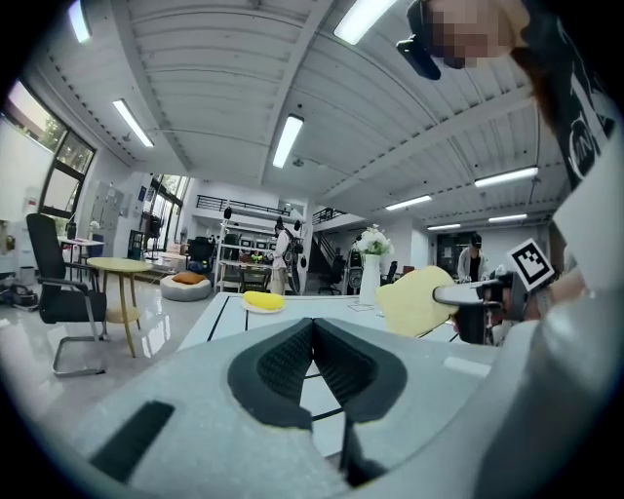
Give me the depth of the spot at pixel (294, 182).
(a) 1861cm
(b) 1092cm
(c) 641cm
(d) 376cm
d
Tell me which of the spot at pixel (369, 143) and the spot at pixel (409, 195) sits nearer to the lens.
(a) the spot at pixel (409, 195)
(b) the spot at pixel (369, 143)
b
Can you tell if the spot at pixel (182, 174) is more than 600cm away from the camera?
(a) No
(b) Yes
a
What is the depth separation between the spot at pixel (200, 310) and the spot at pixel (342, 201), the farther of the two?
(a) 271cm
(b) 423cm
a
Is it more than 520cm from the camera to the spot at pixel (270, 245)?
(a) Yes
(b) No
b
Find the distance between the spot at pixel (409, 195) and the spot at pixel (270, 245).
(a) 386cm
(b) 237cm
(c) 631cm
a
